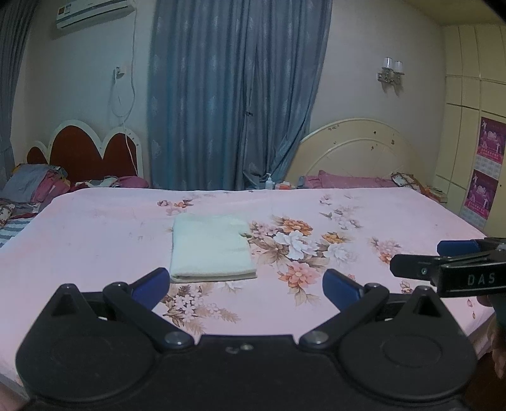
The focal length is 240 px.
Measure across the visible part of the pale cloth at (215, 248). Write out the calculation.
Real size: about 20.2 cm
Opposite edges: (173, 248), (249, 248)
Apparent size = 249 - 173 = 76 px
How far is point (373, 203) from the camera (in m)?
0.939
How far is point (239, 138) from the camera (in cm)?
189.2
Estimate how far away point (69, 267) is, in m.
0.481
